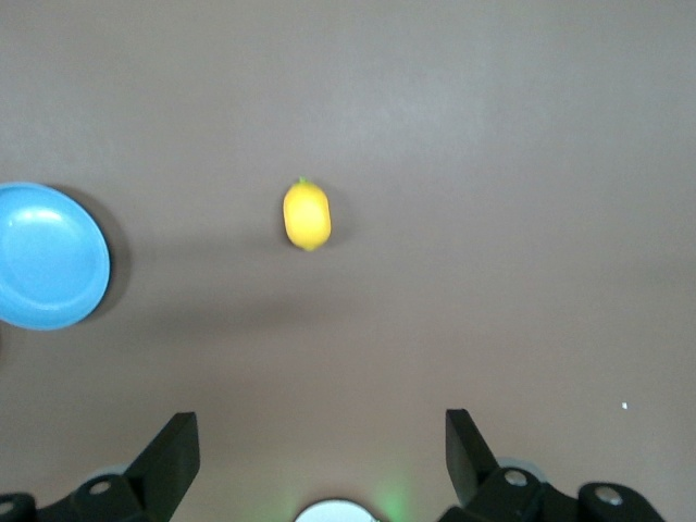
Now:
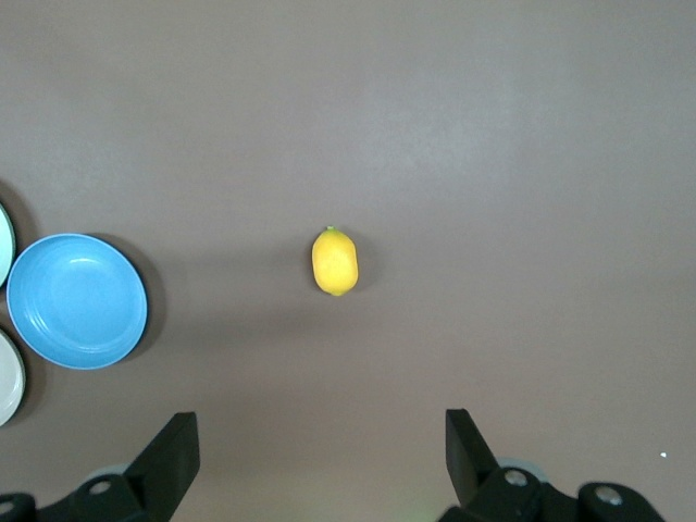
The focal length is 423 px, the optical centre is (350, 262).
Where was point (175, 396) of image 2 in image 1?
[142, 357]
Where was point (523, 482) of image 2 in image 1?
on the gripper
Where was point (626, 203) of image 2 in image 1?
[599, 159]
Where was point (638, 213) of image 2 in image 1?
[611, 169]
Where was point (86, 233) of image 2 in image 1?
[40, 183]
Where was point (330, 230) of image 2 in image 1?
[301, 181]
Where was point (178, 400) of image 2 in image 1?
[145, 361]
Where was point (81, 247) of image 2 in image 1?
[35, 199]
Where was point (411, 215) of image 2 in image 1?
[385, 168]
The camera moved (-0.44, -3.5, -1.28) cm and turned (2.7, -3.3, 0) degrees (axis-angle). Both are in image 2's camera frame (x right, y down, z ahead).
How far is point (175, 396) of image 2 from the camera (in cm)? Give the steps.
Same point in image 1: (142, 357)
Lens distortion: small
Without the rotation = (142, 357) rotated by (-2.7, 3.3, 0) degrees = (169, 375)
Disparity in y = 375 − 396 = -21 px
Pixels from centre = 375 − 262 = 113 px
Depth = (focal length × move down − pixels from centre × move ahead) / disparity = (423 × (-3.5) − 113 × (-1.28)) / (-21) = (-1480.5 − (-144.64)) / (-21) = -1335.86 / (-21) = 63.6 cm
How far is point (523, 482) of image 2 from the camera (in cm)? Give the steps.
Same point in image 1: it moves with the camera, so can't triangulate
Estimated depth ≈ 10.1 cm
